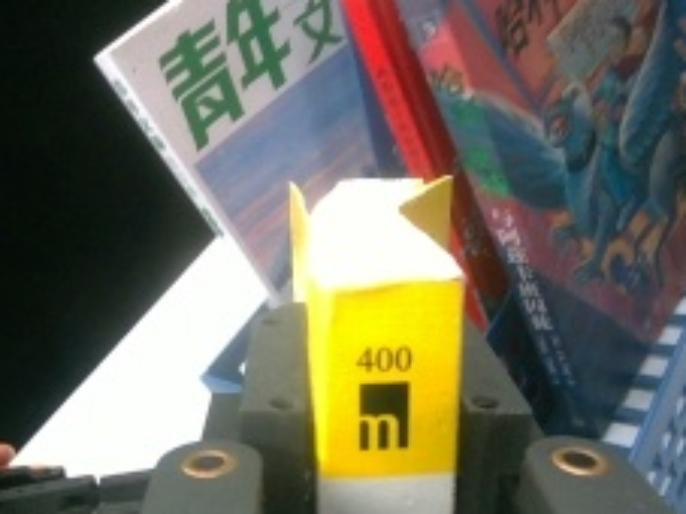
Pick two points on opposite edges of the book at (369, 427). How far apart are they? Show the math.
True span: about 1.6 cm
Endpoints: (315, 431), (457, 422)
Span in the image = sqrt((457 - 315)^2 + (431 - 422)^2) = 142 px
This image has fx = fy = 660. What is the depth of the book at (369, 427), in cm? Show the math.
Depth = focal length * true span / span in the image = 660 * 1.6 / 142 = 7.4 cm
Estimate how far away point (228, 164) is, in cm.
38.0
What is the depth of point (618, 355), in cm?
33.9
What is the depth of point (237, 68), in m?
0.370
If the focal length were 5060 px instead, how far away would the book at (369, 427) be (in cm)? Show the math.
Depth = focal length * true span / span in the image = 5060 * 1.6 / 142 = 57.0 cm
